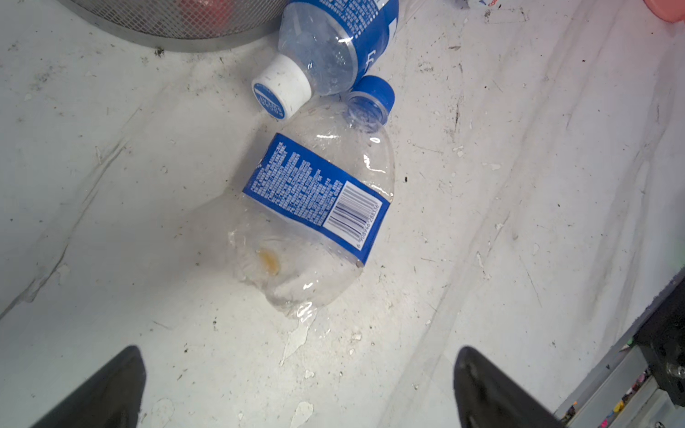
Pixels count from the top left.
**what is distance between the crushed bottle located at [313, 201] and the white-capped bottle located at [339, 25]**
92 mm

**Work out how far the crushed bottle located at [313, 201] is from the camera's viewpoint.**
The camera is 184 mm from the crushed bottle located at [313, 201].

**Straight-line distance, the point at [449, 153] to the point at [278, 201]?**
153 mm

**Tell me how far into the scene the white-capped bottle located at [339, 25] sits, measured from the camera.**
It's roughly 161 mm from the lens.

**What is the distance between the point at [575, 369] and the point at [407, 228], measured point to point?**
About 190 mm.

**Compute the depth of the point at [449, 153] in camera coordinates.**
I'd say 261 mm.

**From the camera's point of view, which is nearer: the point at [575, 369] or the point at [330, 2]?**
The point at [330, 2] is closest.

